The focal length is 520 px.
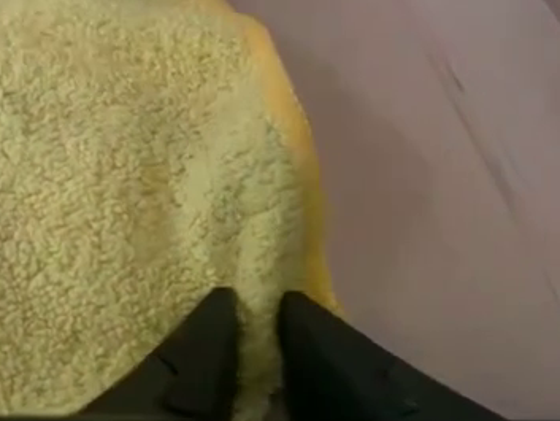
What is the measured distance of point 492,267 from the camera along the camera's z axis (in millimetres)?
113

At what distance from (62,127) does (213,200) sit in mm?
37

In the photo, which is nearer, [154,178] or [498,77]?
[154,178]

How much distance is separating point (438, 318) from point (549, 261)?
29 millimetres

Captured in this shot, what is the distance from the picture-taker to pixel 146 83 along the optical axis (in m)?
0.114

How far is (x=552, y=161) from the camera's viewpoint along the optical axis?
0.127 metres

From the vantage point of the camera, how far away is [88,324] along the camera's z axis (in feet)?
0.305

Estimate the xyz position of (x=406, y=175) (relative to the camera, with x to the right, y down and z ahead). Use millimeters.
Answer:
(28, -8, 119)

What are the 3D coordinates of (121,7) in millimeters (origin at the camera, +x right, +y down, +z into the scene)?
(-38, -49, 121)

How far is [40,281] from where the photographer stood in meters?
0.095

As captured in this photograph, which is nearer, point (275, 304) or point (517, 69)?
point (275, 304)

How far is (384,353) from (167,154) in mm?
60

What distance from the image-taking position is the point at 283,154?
10.6 centimetres

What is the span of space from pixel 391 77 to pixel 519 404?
3.04 inches

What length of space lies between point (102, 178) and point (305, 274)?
0.151 ft

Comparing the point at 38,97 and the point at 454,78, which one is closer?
the point at 38,97

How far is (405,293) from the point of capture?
10.8cm

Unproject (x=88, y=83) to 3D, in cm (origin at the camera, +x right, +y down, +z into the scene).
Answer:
(-4.3, -2.9, 11.2)

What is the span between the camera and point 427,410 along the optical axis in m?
0.062

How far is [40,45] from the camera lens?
11.4 centimetres
